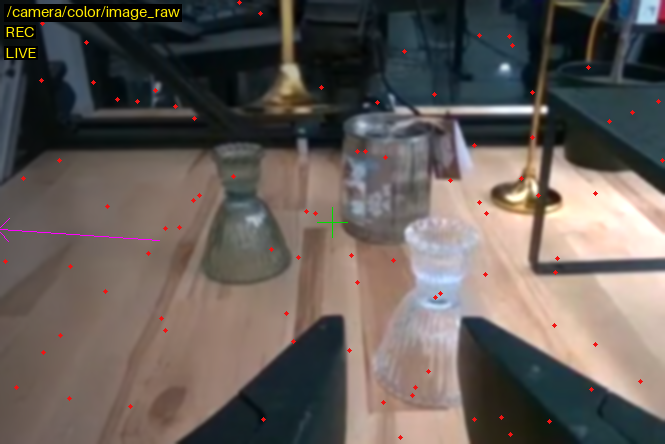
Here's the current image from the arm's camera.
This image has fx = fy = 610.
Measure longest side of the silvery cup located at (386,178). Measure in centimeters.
11.0
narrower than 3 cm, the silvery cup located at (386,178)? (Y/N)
N
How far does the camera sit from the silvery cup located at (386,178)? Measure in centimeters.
48.6
